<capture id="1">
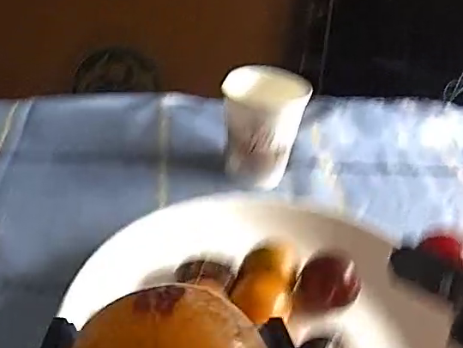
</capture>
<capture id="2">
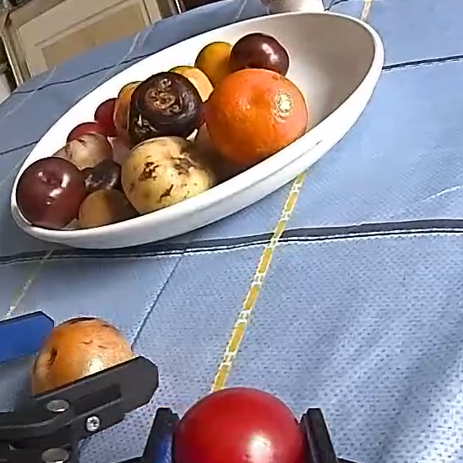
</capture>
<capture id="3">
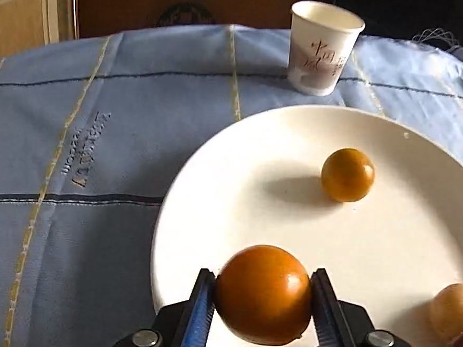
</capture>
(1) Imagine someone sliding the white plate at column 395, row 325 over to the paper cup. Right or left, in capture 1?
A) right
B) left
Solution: B
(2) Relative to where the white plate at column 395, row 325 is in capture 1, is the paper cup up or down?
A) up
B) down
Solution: A
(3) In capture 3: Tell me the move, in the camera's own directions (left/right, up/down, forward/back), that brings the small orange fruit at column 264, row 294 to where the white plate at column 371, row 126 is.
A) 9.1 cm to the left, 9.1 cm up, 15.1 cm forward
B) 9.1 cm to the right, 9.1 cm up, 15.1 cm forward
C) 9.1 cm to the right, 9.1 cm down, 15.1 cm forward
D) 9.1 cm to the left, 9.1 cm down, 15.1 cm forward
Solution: B
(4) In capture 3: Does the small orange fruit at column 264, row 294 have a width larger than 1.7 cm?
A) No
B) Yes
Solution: B
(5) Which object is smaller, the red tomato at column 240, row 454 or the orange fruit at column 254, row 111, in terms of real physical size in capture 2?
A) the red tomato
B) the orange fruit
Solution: A
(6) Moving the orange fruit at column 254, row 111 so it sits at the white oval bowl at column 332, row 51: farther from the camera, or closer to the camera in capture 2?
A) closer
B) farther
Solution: B
